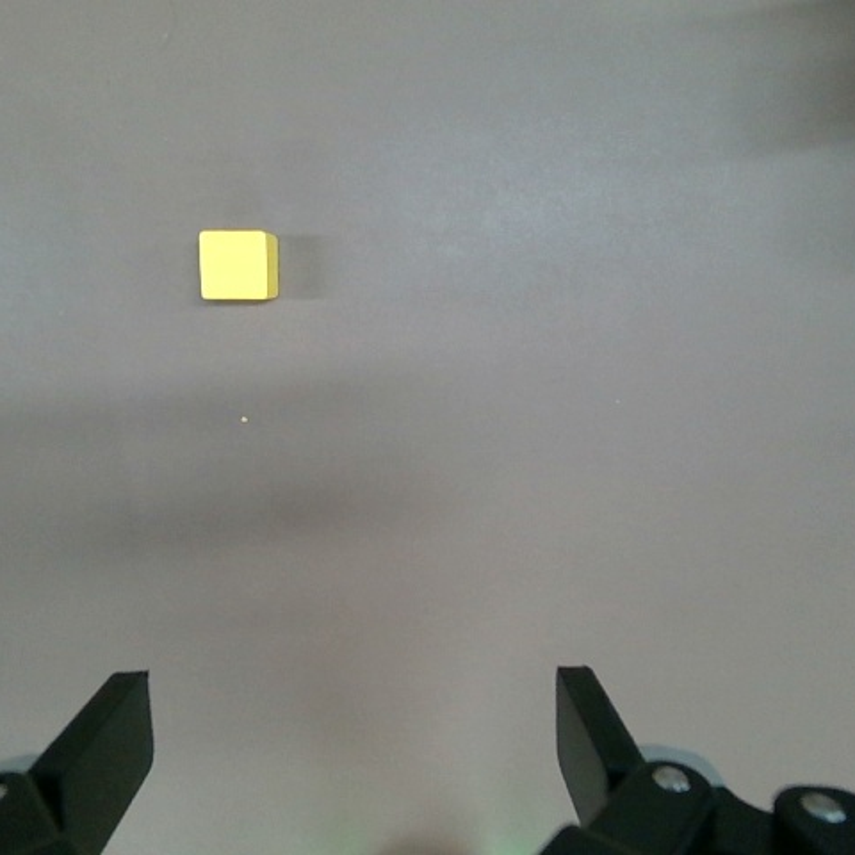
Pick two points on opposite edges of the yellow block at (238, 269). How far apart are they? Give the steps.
Actual size ≈ 5.0 cm
Opposite edges: (238, 230), (238, 300)
Size in pixels = 300 - 230 = 70 px
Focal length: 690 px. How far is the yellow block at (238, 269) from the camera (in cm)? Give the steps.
Distance = focal length * actual size / size in pixels = 690 * 5.0 / 70 = 49.3 cm
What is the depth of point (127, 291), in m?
0.56
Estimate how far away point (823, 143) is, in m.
0.53
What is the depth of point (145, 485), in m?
0.60
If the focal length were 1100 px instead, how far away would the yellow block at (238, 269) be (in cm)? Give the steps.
Distance = focal length * actual size / size in pixels = 1100 * 5.0 / 70 = 78.6 cm
